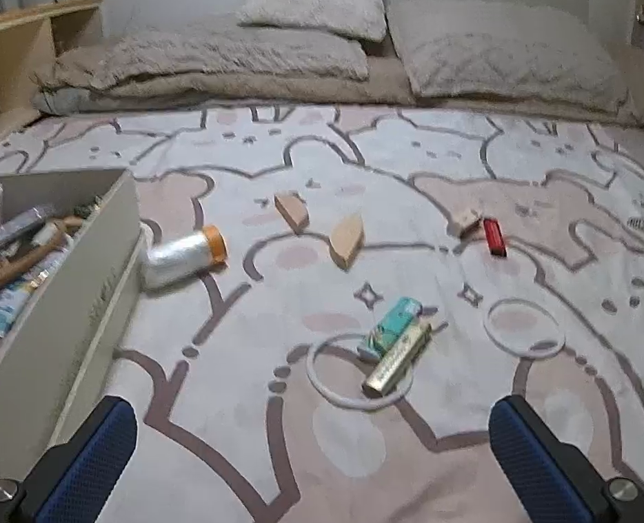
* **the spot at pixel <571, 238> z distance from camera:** 48.1 cm
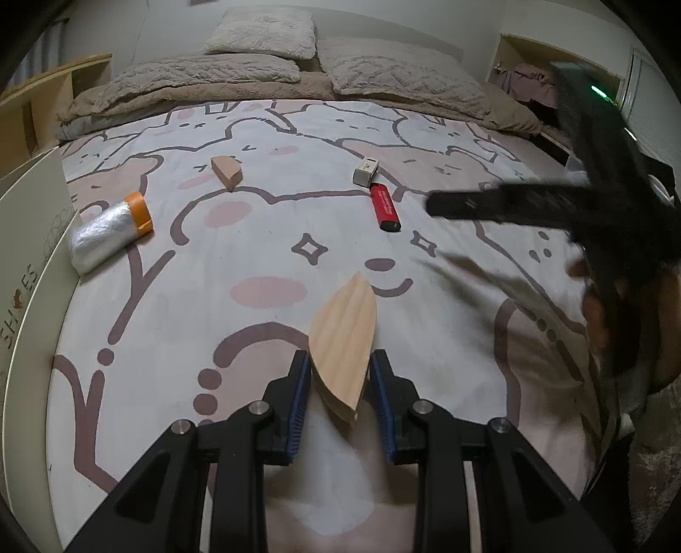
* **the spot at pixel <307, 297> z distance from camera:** 16.7 cm
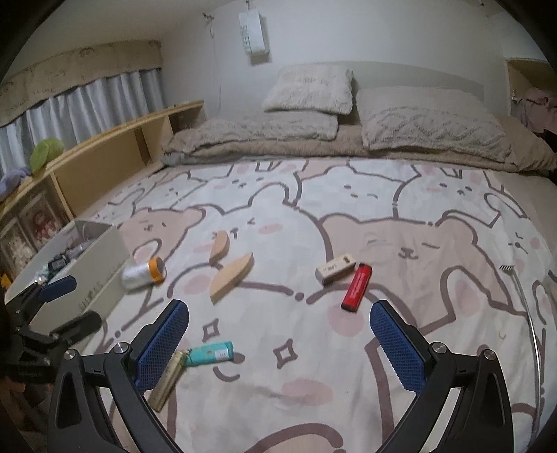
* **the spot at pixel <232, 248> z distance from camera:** 37.7 cm
